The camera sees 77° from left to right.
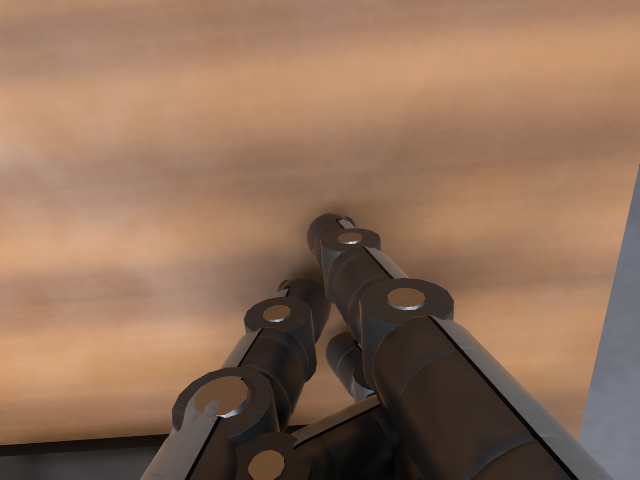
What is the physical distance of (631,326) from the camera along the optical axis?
41.04 inches

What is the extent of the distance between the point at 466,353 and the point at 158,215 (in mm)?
110

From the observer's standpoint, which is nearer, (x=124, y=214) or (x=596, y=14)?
(x=596, y=14)

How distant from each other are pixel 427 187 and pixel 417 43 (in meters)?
0.04

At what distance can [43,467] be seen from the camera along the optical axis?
17.4 cm

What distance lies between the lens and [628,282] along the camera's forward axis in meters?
0.99

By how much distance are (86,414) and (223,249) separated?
100 mm

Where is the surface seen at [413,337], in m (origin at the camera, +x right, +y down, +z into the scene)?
(0.015, 0.016, 0.065)

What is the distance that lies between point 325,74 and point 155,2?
50mm

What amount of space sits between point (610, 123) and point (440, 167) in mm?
53

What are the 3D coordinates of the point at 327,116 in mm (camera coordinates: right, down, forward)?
(2, -38, 123)

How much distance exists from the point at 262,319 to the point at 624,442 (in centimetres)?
154.5

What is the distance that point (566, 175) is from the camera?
0.13 m

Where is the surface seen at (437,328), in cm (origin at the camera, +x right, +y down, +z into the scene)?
(1.9, 1.5, 6.6)

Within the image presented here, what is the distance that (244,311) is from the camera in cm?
15.1

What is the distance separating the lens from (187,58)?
11.7 centimetres

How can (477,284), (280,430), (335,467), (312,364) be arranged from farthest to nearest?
(477,284), (312,364), (280,430), (335,467)

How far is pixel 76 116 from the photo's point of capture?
0.12 meters

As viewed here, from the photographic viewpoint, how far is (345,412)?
0.08 m

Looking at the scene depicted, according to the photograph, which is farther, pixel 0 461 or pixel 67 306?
pixel 0 461

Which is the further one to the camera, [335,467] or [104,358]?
[104,358]

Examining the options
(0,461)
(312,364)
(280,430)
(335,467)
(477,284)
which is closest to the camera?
(335,467)

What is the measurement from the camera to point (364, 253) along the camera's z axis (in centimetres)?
9.7
